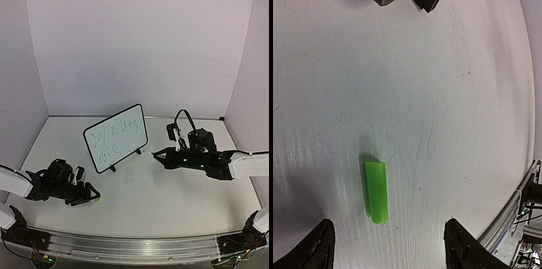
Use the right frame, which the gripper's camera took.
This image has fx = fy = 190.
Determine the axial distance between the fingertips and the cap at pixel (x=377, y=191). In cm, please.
2.1 centimetres or so.
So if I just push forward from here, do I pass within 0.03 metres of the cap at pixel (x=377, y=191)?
yes
